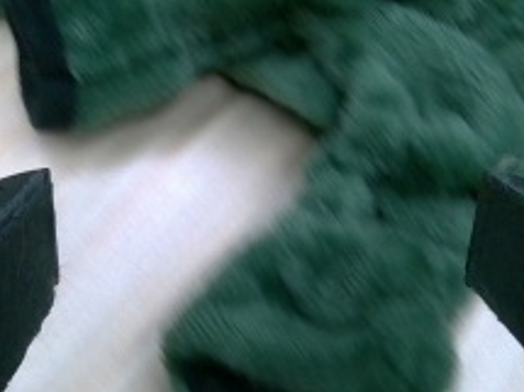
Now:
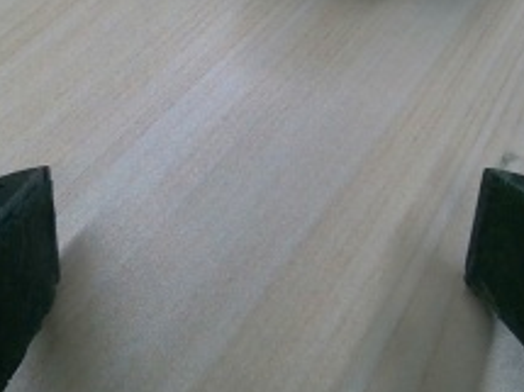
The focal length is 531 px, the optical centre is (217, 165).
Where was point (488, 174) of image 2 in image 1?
on the gripper
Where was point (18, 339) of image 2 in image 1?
on the gripper
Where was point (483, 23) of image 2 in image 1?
out of view
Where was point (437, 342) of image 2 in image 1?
out of view
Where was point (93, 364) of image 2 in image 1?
out of view
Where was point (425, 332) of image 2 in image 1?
out of view
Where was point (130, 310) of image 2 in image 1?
out of view
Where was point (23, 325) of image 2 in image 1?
on the gripper
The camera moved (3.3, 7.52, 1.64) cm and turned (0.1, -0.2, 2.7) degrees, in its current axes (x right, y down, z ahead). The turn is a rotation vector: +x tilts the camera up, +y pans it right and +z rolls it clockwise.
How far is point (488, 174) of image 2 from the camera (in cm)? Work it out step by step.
Same point in image 1: it moves with the camera, so can't triangulate
Depth ≈ 8.4 cm
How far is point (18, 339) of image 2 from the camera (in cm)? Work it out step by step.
Same point in image 1: it moves with the camera, so can't triangulate
Depth ≈ 7.6 cm
